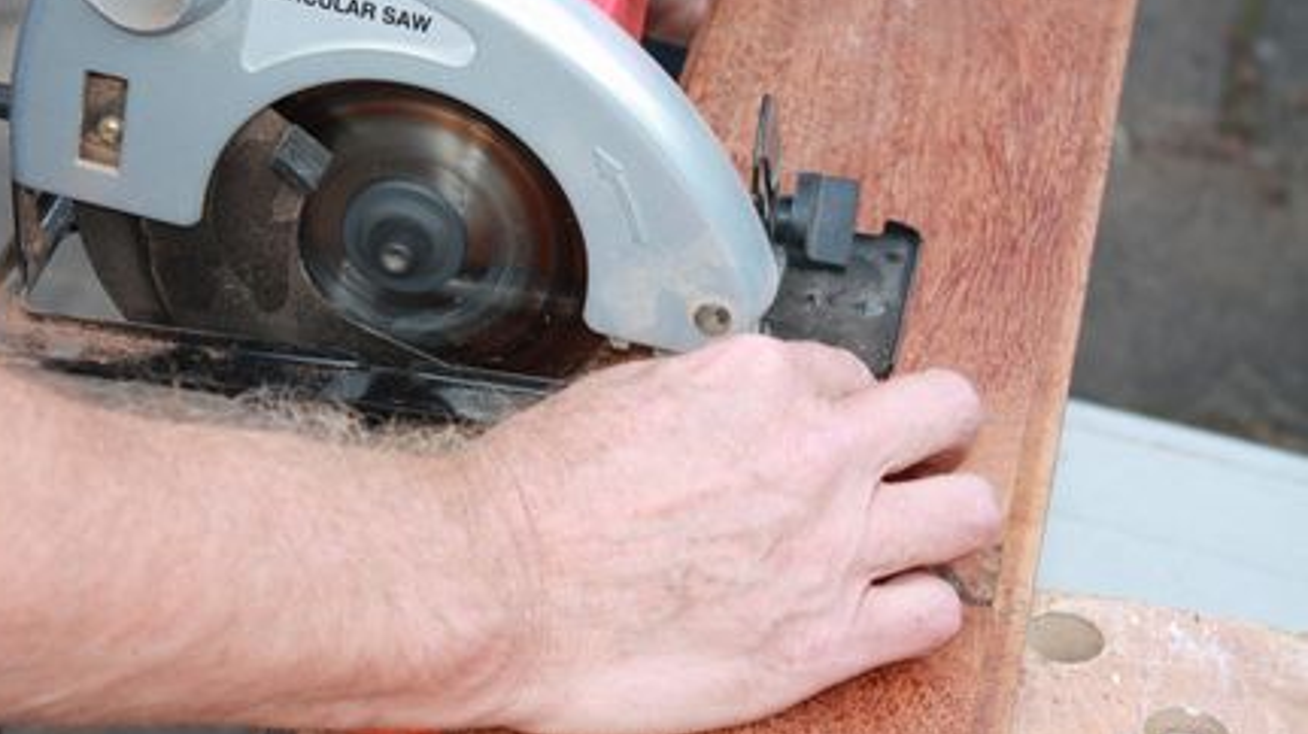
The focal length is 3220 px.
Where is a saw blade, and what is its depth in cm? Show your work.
Pixel: (368, 238)
Edge pixels: (83, 225), (581, 250)
Apparent span = √((581 − 83)² + (250 − 225)²) = 499 px
Actual span ≈ 15.1 cm
Depth = focal length × actual span ÷ apparent span = 3220 × 15.1 ÷ 499 = 97.4 cm
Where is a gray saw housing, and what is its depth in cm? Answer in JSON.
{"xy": [365, 4], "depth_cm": 93.0}
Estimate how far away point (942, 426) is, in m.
0.92
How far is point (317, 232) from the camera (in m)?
0.98
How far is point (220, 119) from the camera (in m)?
0.96
